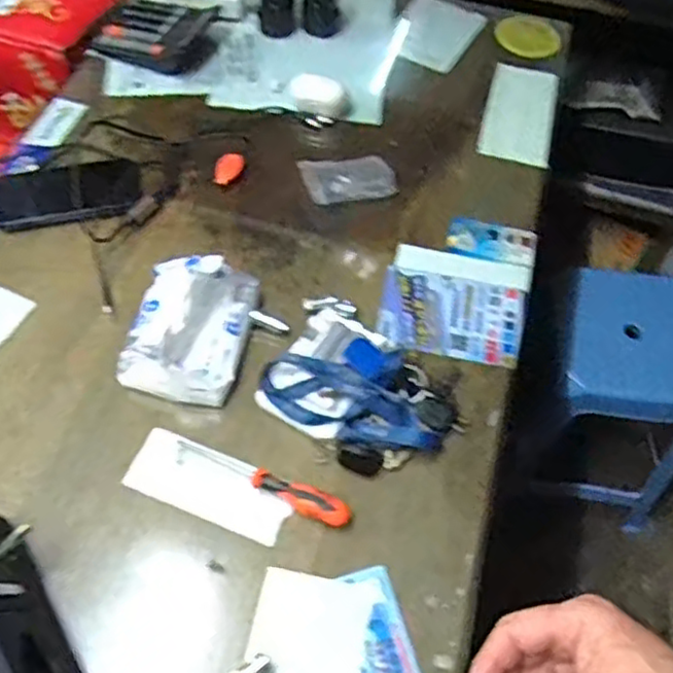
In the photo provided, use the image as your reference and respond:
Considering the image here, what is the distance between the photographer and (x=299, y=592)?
55.1cm

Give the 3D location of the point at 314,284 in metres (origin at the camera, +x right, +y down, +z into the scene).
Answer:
(-0.023, -0.053, 0.725)

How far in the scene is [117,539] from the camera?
570 mm

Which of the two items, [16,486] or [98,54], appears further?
[98,54]

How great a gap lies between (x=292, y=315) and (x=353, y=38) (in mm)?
473

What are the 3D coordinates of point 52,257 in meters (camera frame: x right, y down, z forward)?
(-0.287, -0.080, 0.717)

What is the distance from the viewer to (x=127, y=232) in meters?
0.76

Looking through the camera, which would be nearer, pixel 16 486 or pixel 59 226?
pixel 16 486

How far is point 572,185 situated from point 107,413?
3.105 feet

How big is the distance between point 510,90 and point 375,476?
22.55 inches

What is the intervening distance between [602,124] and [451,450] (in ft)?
2.63

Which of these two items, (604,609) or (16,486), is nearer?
(604,609)

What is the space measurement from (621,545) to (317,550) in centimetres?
102.1

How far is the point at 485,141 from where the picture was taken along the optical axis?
87.9 centimetres

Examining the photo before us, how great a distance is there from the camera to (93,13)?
3.223 feet

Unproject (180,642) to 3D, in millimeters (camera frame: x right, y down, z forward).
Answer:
(-116, 228, 529)

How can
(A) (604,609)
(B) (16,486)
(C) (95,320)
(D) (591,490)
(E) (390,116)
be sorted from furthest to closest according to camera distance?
(D) (591,490), (E) (390,116), (C) (95,320), (B) (16,486), (A) (604,609)

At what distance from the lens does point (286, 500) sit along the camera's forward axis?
0.58 meters

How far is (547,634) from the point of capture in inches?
14.59

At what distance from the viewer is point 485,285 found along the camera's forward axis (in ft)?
2.41

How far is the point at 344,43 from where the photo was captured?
3.141ft

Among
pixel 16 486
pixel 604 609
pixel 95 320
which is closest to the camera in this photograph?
pixel 604 609

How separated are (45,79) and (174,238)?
1.180ft
